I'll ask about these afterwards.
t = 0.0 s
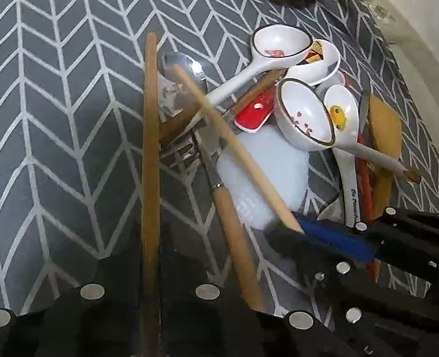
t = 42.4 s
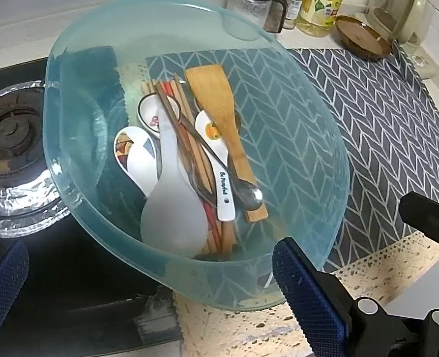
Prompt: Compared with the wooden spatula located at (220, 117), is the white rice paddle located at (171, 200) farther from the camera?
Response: Nope.

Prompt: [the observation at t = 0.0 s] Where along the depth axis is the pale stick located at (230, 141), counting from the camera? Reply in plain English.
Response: It's about 179 mm away.

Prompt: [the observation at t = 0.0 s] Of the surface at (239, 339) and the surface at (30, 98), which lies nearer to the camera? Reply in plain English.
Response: I'd say the surface at (239, 339).

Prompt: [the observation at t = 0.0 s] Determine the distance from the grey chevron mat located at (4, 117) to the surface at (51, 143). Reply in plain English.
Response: Best guess: 36 mm.

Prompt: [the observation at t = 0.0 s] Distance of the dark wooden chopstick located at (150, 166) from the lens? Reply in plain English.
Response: I'd estimate 133 mm.

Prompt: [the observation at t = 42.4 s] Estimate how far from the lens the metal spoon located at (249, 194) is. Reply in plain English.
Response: I'd say 297 mm.

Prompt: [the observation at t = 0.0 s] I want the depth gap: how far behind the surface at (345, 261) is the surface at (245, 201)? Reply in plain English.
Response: The gap is 40 mm.

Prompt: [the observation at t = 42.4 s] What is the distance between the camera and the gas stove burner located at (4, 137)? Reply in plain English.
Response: The depth is 269 mm.

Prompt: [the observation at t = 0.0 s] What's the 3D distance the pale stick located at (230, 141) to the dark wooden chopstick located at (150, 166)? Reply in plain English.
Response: roughly 61 mm

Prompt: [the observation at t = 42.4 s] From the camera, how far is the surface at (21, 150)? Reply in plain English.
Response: Roughly 267 mm from the viewpoint.

